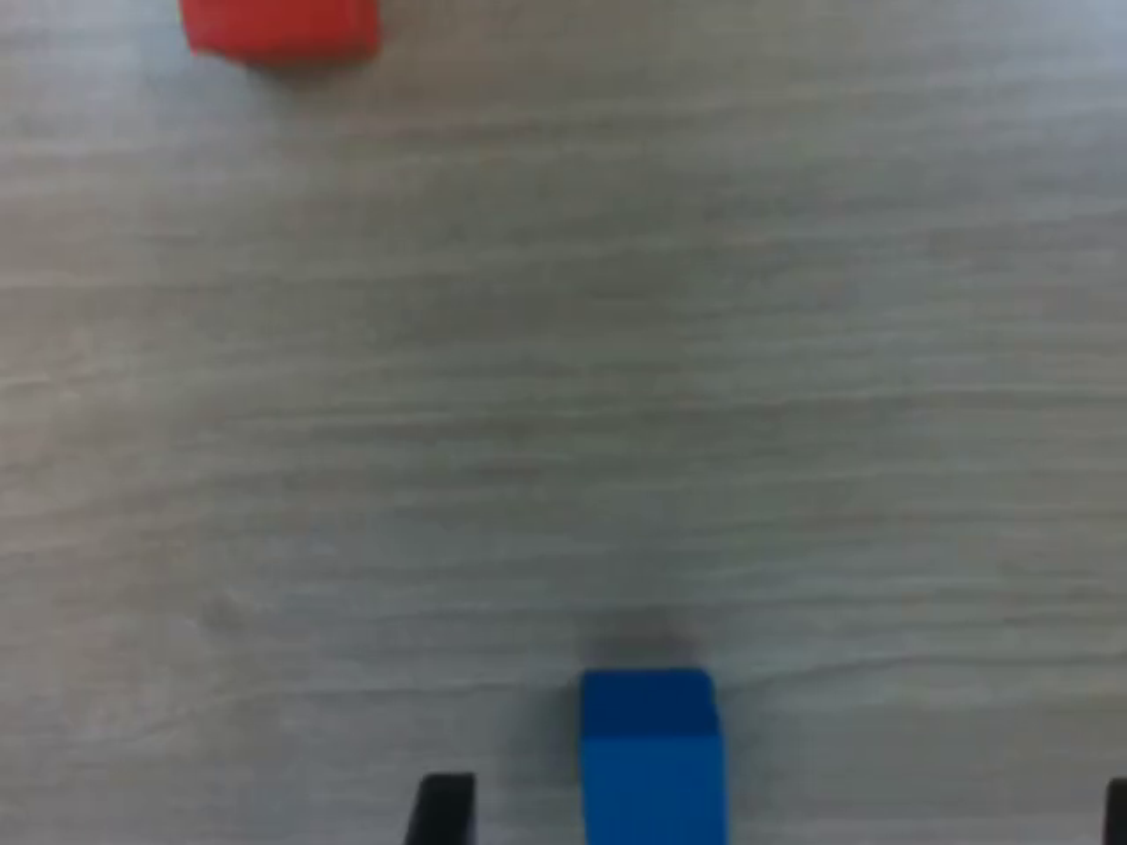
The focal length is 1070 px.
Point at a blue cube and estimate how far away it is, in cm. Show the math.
Pixel: (652, 752)
Endpoints: (581, 756), (722, 756)
Span in pixels = 722 - 581 = 141 px
Real span ≈ 2.4 cm
Depth = focal length × real span / span in pixels = 1070 × 2.4 / 141 = 18.2 cm
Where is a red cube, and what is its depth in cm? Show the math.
Pixel: (252, 30)
Endpoints: (187, 30), (377, 30)
Span in pixels = 377 - 187 = 190 px
Real span ≈ 2.8 cm
Depth = focal length × real span / span in pixels = 1070 × 2.8 / 190 = 15.8 cm
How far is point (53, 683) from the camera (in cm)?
21.2
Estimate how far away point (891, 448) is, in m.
0.200
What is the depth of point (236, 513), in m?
0.204
